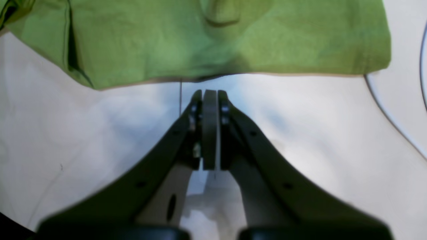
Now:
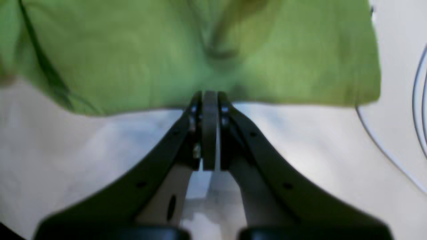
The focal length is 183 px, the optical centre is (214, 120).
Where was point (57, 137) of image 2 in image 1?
[47, 116]
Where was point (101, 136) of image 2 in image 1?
[93, 113]
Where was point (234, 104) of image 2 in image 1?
[235, 75]
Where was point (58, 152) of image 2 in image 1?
[48, 131]
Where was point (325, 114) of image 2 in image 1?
[332, 83]
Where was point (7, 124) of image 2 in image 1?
out of view
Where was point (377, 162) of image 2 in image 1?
[385, 133]
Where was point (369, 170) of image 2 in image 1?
[376, 141]
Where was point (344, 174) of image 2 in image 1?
[350, 147]
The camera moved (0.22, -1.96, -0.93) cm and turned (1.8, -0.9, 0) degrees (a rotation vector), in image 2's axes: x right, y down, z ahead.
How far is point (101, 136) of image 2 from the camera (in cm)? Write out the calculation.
In image 1: (93, 113)
Lens distortion: small
With the camera's turn undone = (93, 113) rotated by (-1.8, 0.9, 0) degrees = (97, 119)
Shift in y = 119 - 136 = -17 px
Pixels from centre = 119 - 120 = -1 px
Depth = (focal length * move down - pixels from centre * move ahead) / shift = (183 * (-1.96) - (-1) * (-0.93)) / (-17) = (-358.68 - 0.93) / (-17) = -359.61 / (-17) = 21.2 cm
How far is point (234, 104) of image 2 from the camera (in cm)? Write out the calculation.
In image 1: (235, 75)
Lens distortion: small
With the camera's turn undone = (235, 75) rotated by (-1.8, 0.9, 0) degrees = (238, 81)
Shift in y = 81 - 104 = -23 px
Pixels from centre = 81 - 120 = -39 px
Depth = (focal length * move down - pixels from centre * move ahead) / shift = (183 * (-1.96) - (-39) * (-0.93)) / (-23) = (-358.68 - 36.27) / (-23) = -394.95 / (-23) = 17.2 cm
